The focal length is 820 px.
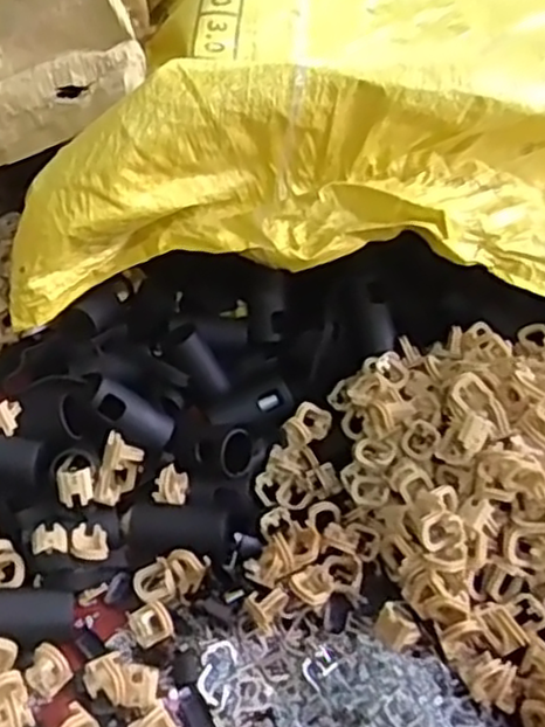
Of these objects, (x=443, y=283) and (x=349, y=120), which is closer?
(x=349, y=120)

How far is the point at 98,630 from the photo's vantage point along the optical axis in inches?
20.10

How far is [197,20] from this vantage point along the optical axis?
57.0 centimetres

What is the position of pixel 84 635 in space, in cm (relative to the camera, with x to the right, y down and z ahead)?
(-11.2, 15.9, 50.3)

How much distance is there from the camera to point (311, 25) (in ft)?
1.982

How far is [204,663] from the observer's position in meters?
0.502

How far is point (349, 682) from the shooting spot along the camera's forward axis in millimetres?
493

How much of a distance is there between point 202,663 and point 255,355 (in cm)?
22.5

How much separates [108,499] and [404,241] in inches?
11.08

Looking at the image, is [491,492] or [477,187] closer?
[491,492]

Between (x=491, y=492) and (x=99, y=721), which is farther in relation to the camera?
(x=491, y=492)

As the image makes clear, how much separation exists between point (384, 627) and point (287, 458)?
13.2 centimetres

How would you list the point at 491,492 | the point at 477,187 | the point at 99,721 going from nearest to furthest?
the point at 99,721 → the point at 491,492 → the point at 477,187

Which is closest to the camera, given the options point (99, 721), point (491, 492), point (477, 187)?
point (99, 721)

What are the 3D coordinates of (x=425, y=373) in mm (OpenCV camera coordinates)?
(106, 4, 592)

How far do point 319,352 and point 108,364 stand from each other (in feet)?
0.507

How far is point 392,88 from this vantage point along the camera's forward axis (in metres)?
0.524

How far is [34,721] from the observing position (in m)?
0.467

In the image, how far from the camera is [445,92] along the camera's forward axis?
533 mm

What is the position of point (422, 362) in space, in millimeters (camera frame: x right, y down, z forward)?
(105, -3, 597)

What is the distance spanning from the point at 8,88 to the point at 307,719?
460 mm

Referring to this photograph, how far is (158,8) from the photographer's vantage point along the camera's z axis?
68.8cm

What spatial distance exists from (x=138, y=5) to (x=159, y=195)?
0.195 m
